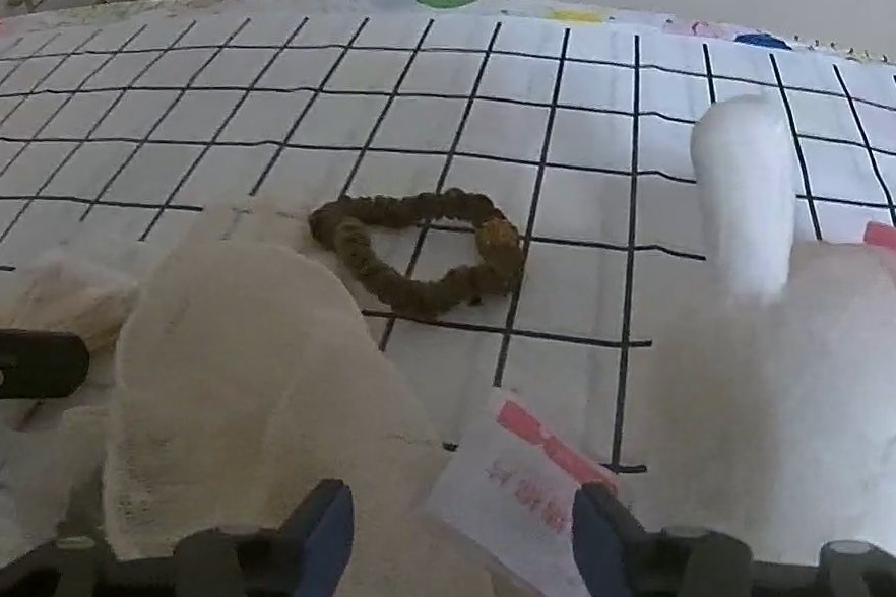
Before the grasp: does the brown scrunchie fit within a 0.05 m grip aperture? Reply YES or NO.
NO.
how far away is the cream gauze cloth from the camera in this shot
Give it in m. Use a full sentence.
The cream gauze cloth lies at roughly 0.181 m from the camera.
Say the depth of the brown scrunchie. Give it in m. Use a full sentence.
From the look of it, the brown scrunchie is 0.261 m from the camera.
